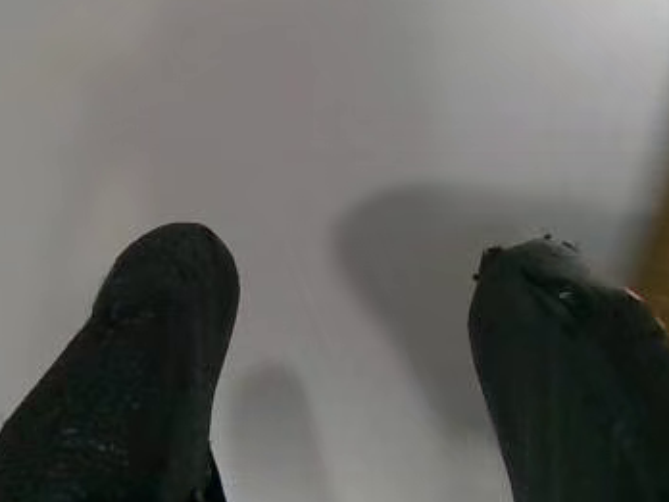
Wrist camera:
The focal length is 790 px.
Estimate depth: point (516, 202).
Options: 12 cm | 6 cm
12 cm
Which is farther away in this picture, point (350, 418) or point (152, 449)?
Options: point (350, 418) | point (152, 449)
point (350, 418)
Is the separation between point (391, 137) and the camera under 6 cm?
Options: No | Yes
No
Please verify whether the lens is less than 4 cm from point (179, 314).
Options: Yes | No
No
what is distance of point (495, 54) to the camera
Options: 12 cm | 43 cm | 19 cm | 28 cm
12 cm
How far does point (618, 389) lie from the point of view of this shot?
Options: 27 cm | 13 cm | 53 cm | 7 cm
7 cm
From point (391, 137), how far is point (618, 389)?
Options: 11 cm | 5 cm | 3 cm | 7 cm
7 cm
